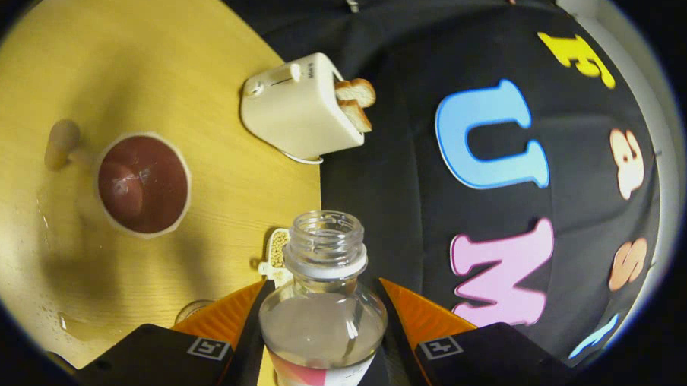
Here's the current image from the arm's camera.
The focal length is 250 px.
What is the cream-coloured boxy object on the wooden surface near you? A toaster
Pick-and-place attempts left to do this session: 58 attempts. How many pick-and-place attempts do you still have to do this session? I have 58 attempts left to do this session.
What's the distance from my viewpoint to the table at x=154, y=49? I'd estimate 20.6 cm.
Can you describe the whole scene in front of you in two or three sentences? I'm holding a clear plastic bottle between my orange and black fingers, beside a light yellow wooden table. On the table are a cream toaster with slices of bread in it and a reddish-brown container. Next to the table is black fabric decorated with large colourful letters.
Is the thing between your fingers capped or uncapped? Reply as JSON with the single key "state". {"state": "uncapped"}
